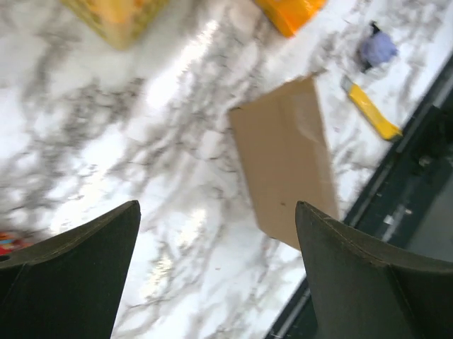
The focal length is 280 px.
Say which of the box located at <279, 127> and the orange bag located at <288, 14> is closer to the gripper's fingertips.
=> The box
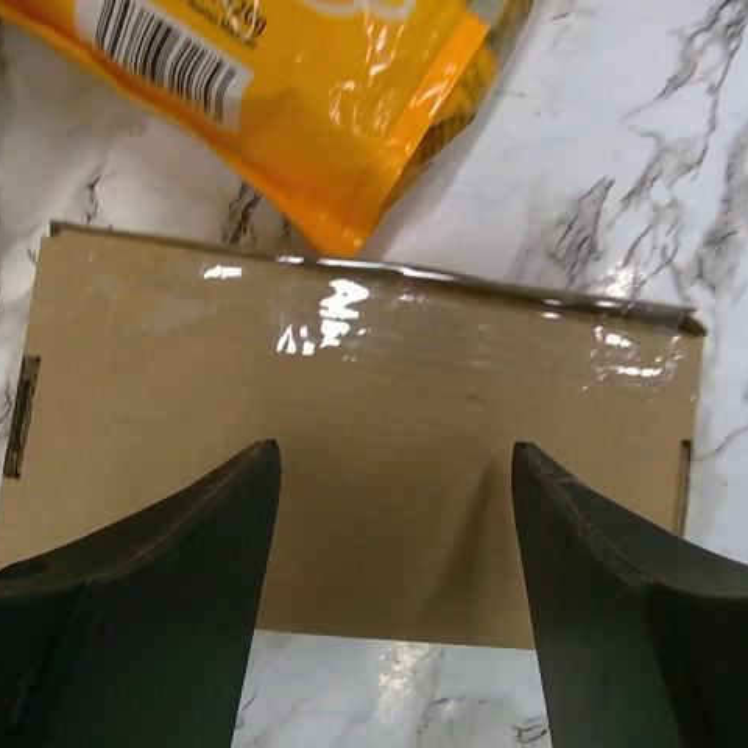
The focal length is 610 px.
Say which of the box located at <396, 381> and the yellow packet located at <324, 97> is closer to the gripper's fingertips.
=> The box
